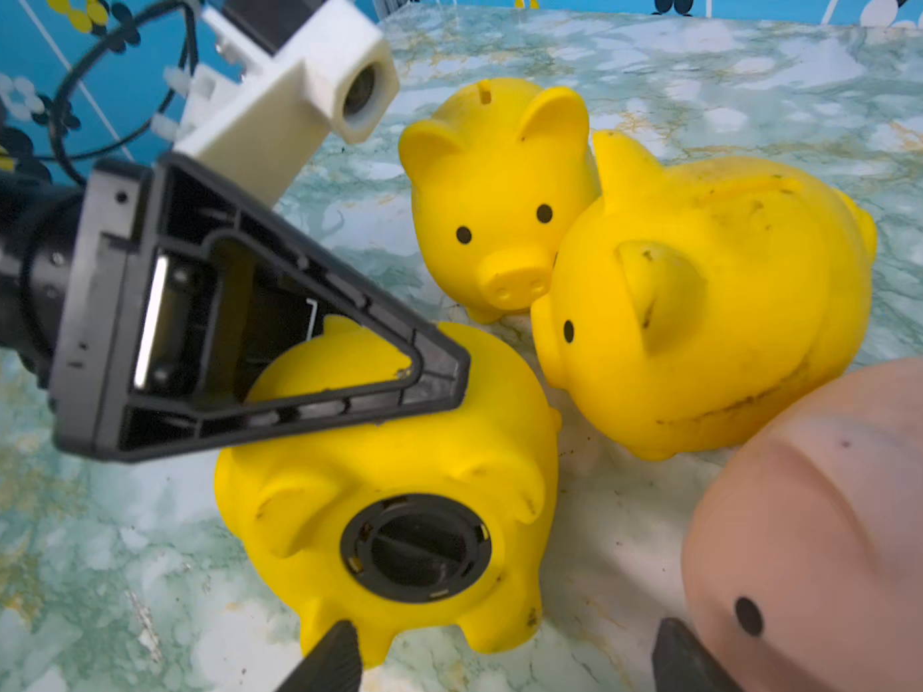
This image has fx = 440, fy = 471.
Input: Who's farther from the camera here, the tipped piggy bank near [385, 476] or the pink piggy bank near [897, 553]? Tell me briefly.
Output: The tipped piggy bank is farther.
Input: How wide is the black round belly plug near [415, 556], so I know how far to open the claw? Round it. Tell me briefly.
Output: Looks like 4 centimetres.
Input: Find the distance between the black round belly plug near [415, 556] and the camera. Round it. Tell me briefly.
Output: Around 13 centimetres.
